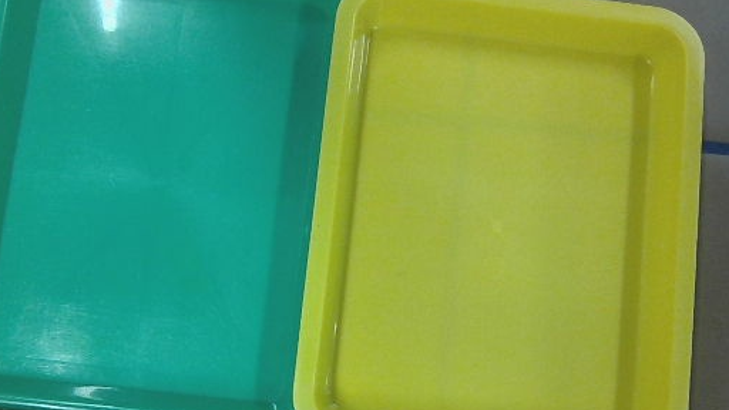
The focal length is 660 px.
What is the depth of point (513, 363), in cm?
46.5
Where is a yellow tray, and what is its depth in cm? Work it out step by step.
Location: (501, 271)
Opposite edges: (316, 207), (694, 246)
Size in the image = √((694 - 316)² + (246 - 207)²) = 380 px
Physical size ≈ 25.7 cm
Depth = focal length × physical size / size in the image = 660 × 25.7 / 380 = 44.6 cm
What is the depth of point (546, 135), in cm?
48.4
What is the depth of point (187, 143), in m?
0.475
